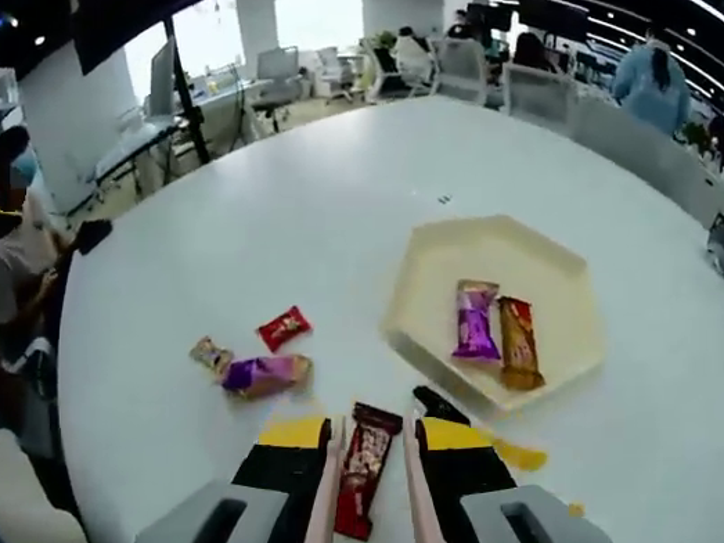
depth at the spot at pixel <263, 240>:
344 mm.
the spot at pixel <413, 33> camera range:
3816 mm.
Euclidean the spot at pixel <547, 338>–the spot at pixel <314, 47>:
5510 mm.
